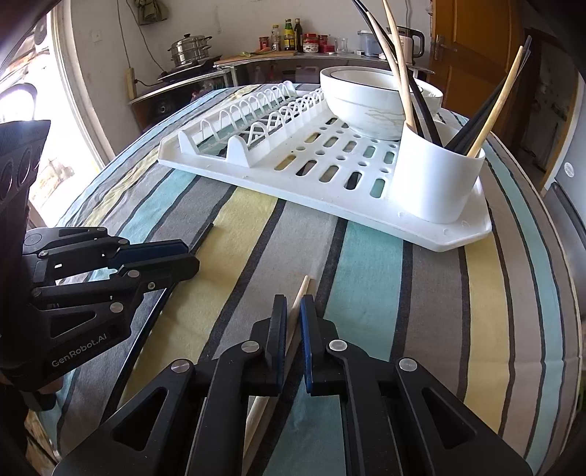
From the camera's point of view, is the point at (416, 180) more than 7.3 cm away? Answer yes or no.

yes

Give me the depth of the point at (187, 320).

approximately 12.8 cm

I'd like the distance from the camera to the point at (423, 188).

approximately 13.6 cm

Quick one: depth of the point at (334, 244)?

approximately 15.5 cm

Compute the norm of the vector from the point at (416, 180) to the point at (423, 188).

approximately 0.8 cm

